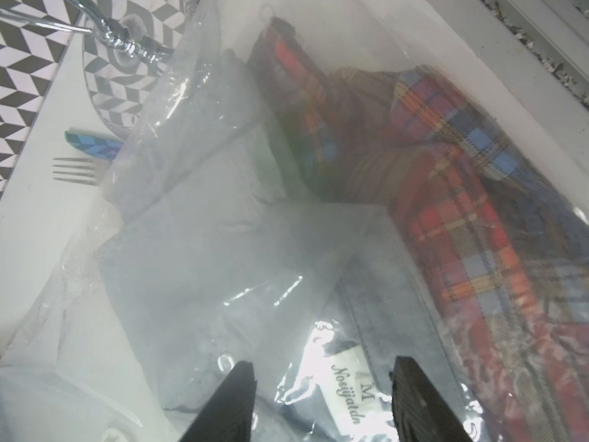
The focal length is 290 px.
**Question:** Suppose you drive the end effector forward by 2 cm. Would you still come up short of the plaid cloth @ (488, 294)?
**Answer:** yes

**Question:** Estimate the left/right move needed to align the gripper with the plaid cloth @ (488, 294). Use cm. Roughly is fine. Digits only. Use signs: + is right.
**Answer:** 9

